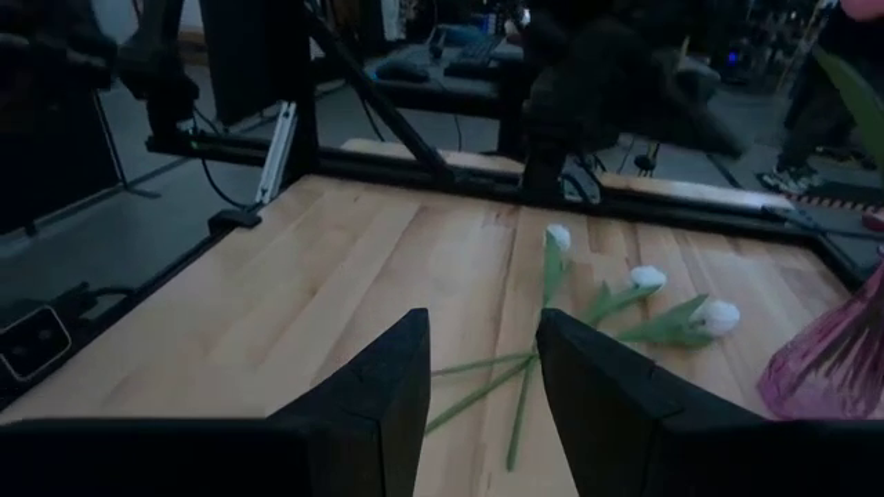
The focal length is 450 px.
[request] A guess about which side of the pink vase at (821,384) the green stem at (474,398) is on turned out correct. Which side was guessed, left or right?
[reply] Left
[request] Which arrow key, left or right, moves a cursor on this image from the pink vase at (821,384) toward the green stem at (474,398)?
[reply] Left
